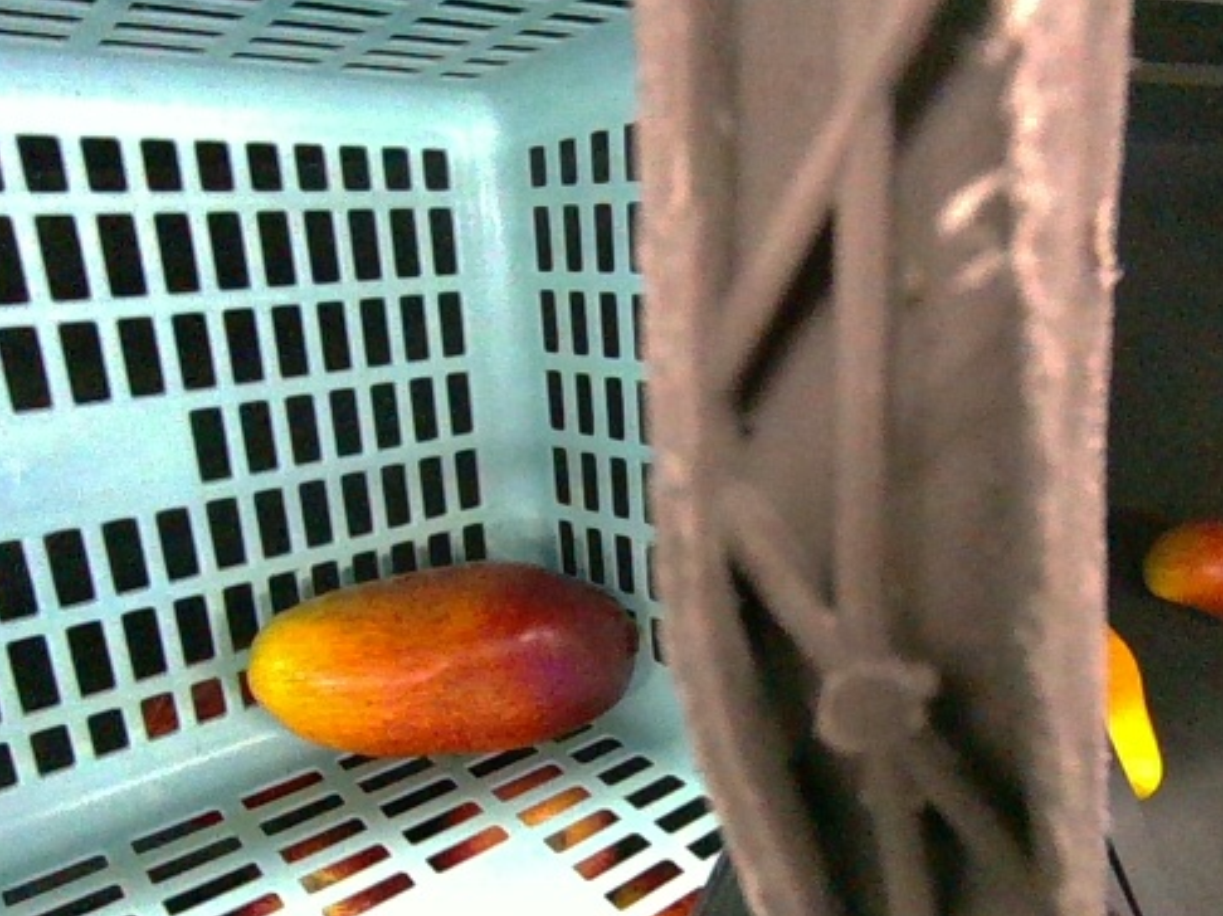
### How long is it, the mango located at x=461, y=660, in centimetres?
11.3

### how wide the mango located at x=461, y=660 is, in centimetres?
5.4

